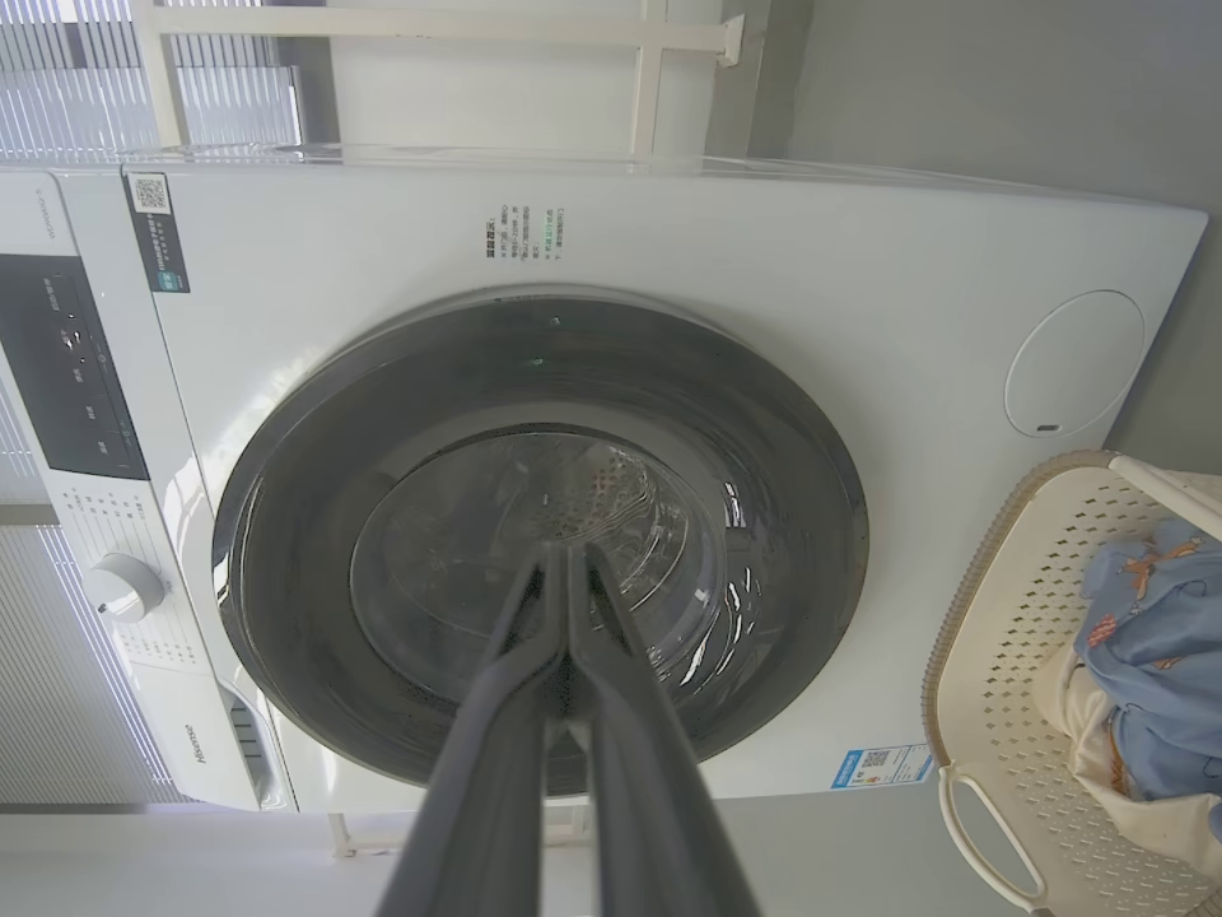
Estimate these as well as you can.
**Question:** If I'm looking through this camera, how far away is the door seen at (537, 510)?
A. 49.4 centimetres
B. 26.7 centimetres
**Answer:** A.

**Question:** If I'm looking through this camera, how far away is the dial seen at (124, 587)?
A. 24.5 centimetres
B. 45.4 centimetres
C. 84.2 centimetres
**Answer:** B.

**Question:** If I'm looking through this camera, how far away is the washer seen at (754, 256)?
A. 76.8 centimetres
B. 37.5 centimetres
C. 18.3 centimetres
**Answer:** B.

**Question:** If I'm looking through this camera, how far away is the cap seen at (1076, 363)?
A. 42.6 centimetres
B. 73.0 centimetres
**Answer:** A.

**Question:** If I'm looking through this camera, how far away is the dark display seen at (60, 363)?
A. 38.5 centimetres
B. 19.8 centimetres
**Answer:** A.

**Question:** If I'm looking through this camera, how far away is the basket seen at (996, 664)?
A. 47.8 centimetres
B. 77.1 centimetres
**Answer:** A.

